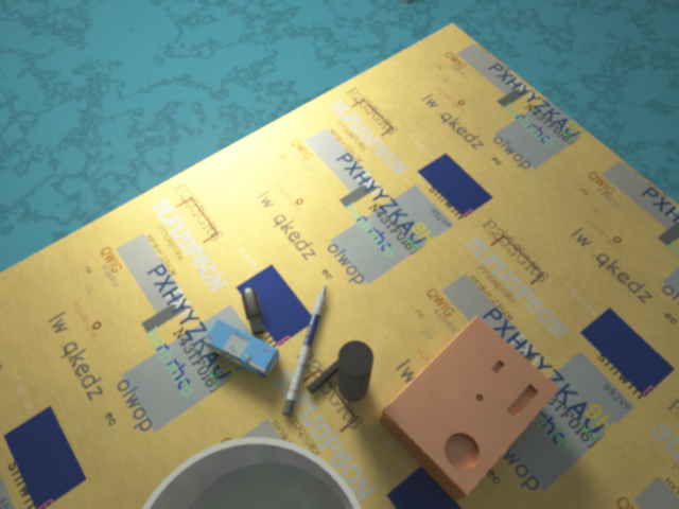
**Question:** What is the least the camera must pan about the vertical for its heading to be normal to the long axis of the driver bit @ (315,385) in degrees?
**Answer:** 43°

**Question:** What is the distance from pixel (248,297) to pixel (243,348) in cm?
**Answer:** 5.8 cm

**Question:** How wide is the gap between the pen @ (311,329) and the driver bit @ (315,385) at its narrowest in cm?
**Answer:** 0.6 cm

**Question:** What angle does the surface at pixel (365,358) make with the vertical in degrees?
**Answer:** 90°

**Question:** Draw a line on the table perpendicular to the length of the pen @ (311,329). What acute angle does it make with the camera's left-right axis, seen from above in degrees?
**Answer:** 15°

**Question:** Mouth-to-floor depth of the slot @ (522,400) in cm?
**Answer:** 0.7 cm

